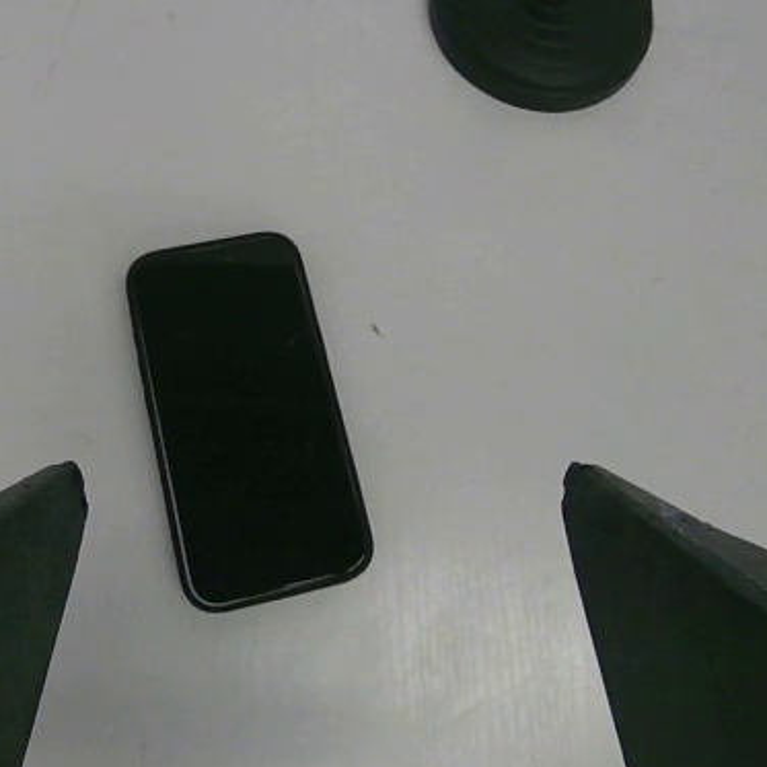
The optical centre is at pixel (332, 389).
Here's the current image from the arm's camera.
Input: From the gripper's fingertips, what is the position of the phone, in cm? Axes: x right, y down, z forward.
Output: (-2.6, 2.0, 16.8)
